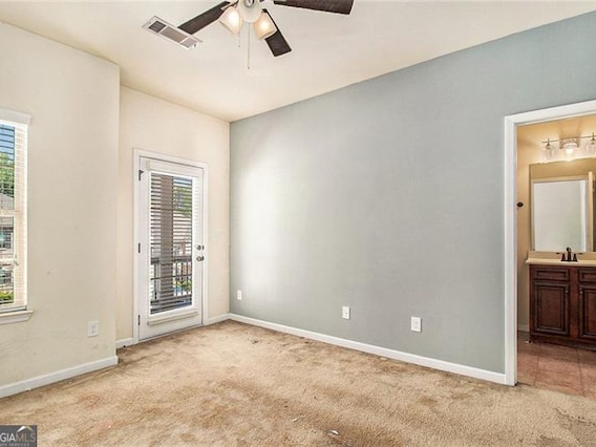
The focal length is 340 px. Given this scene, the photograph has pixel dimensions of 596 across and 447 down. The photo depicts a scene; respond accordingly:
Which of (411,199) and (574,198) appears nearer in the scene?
(411,199)

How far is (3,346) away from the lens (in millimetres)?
2626

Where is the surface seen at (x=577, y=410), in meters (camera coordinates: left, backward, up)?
(-1.93, -2.29, -1.29)

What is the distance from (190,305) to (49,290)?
175 cm

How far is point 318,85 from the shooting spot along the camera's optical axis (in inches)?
145

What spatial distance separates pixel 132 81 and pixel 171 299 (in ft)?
8.23

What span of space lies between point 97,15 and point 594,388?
4.79 m

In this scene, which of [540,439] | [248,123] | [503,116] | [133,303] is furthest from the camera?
[248,123]

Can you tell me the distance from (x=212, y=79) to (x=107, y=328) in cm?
266

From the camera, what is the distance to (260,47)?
116 inches

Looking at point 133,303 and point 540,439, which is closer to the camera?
point 540,439

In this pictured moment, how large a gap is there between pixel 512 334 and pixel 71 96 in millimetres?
4213

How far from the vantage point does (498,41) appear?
276 cm

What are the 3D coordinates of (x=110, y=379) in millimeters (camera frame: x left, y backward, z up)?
(1574, -2904, -1311)

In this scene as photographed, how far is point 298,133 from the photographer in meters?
4.13

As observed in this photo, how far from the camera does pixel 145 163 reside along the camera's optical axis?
13.0 ft

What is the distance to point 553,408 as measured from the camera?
232 cm

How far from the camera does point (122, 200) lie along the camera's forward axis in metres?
3.77

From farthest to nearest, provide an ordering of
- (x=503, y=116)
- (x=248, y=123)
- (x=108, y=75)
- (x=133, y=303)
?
1. (x=248, y=123)
2. (x=133, y=303)
3. (x=108, y=75)
4. (x=503, y=116)

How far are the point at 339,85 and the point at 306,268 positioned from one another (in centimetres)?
209

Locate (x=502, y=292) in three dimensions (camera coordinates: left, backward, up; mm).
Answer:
(-1673, -2732, -562)

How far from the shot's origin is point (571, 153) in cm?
404

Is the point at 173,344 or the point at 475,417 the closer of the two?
the point at 475,417
